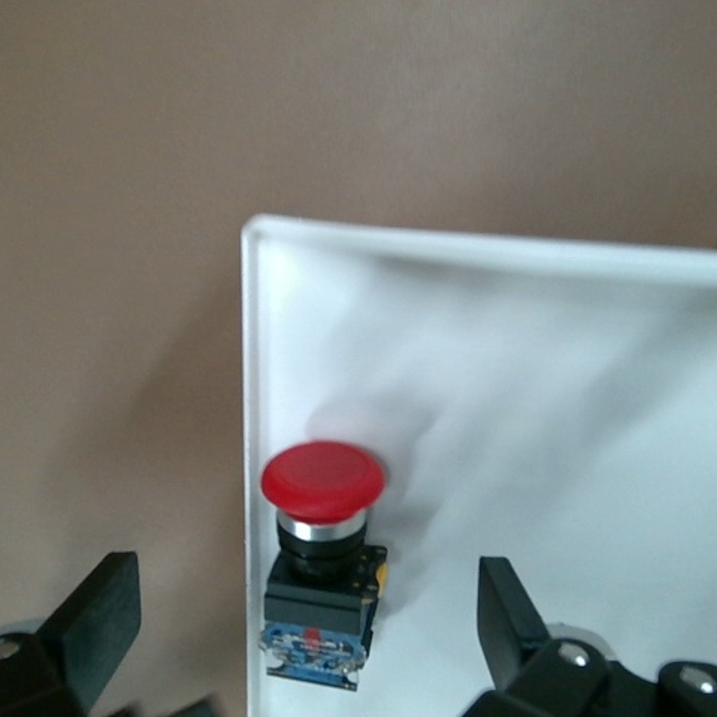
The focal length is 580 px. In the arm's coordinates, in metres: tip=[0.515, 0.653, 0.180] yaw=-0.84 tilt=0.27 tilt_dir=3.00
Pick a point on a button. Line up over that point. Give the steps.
Button: pixel (321, 560)
Where the gripper would land: (331, 528)
Error right in the picture ≈ -0.004 m
Error up in the picture ≈ -0.015 m
Picture right, in the arm's axes = (cos(yaw), sin(yaw)) = (cos(-0.84), sin(-0.84)) = (0.667, -0.745)
Picture up, in the arm's axes = (-sin(yaw), cos(yaw)) = (0.745, 0.667)
Move = error right × picture right + error up × picture up = -0.004 × (0.667, -0.745) + (-0.015) × (0.745, 0.667) = (-0.014, -0.007) m
New position = tip + move = (0.515, 0.653) + (-0.014, -0.007) = (0.501, 0.646) m
Length of the move = √((-0.014)² + (-0.007)²) = 0.016 m
Lined up before moving (within 0.02 m)? 0.016 < 0.02, so yes
